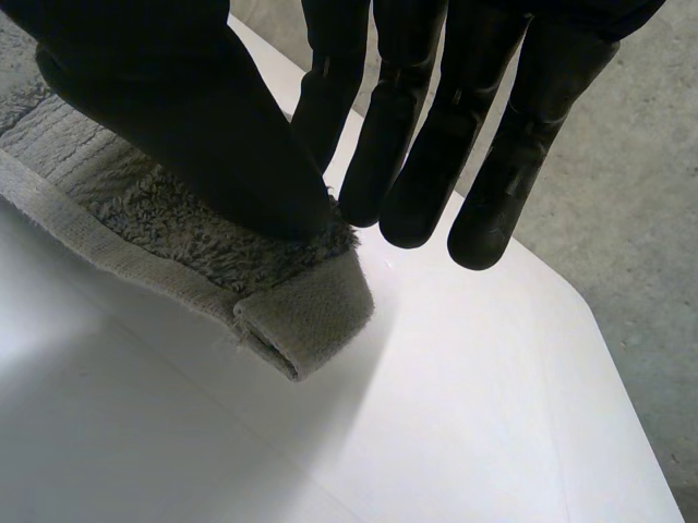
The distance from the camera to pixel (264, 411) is 16.0cm.
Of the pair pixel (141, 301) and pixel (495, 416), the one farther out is pixel (495, 416).
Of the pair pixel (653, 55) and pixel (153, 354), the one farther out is pixel (653, 55).
